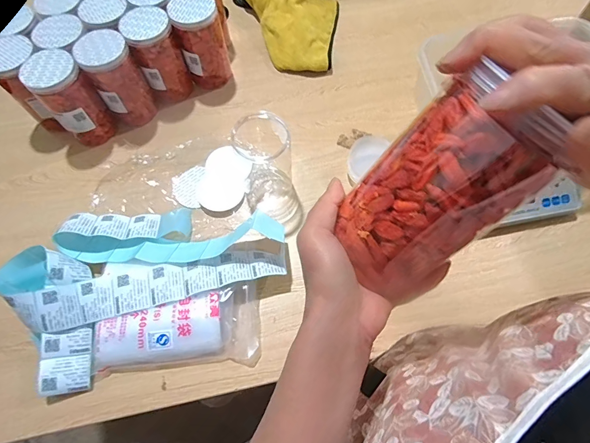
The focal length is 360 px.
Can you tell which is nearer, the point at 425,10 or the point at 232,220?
the point at 232,220

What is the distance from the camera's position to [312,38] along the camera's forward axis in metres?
0.761

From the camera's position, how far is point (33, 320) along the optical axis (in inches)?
18.99

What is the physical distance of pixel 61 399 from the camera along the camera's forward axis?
0.491m

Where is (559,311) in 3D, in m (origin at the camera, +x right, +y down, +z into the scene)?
(0.165, 0.056, 0.224)

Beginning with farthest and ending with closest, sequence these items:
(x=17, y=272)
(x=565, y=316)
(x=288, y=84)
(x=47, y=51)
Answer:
1. (x=288, y=84)
2. (x=47, y=51)
3. (x=17, y=272)
4. (x=565, y=316)

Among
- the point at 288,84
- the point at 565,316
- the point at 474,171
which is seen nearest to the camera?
the point at 474,171

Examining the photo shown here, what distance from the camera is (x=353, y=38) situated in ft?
2.607

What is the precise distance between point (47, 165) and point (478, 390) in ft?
2.445

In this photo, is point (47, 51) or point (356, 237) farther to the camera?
point (47, 51)

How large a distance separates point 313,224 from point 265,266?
303 mm

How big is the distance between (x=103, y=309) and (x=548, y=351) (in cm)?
52.2

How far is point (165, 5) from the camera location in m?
0.628

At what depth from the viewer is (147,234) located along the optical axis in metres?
0.574

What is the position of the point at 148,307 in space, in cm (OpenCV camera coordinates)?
(-21.0, 12.3, 51.3)

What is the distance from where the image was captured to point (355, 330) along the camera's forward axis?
0.235 meters

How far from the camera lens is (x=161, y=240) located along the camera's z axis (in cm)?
57.8

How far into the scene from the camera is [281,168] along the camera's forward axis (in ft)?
2.109

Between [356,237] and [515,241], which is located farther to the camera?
[515,241]

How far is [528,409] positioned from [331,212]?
6.13 inches

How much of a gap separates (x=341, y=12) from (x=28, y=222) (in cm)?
77.1

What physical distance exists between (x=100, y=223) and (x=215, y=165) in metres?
0.210

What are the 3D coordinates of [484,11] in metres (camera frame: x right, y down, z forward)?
(0.424, -0.469, 0.804)
